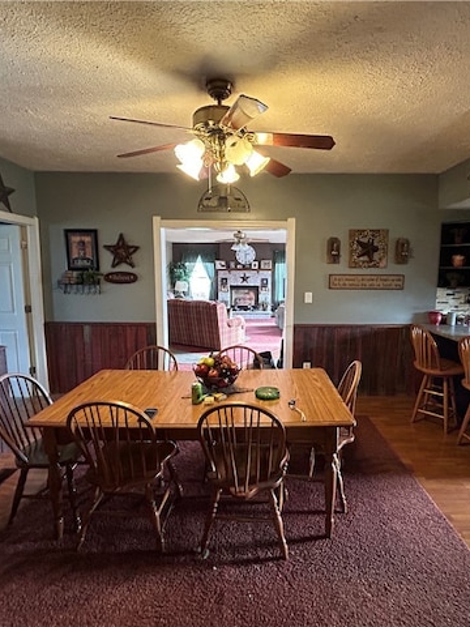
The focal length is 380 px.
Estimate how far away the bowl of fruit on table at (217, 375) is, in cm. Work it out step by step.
Opposite edges: (193, 370), (240, 370)
Real size ≈ 28.1 cm
Size in the image = 240 - 193 = 47 px
Distance from the camera = focal length × real size / size in the image = 380 × 28.1 / 47 = 227.2 cm
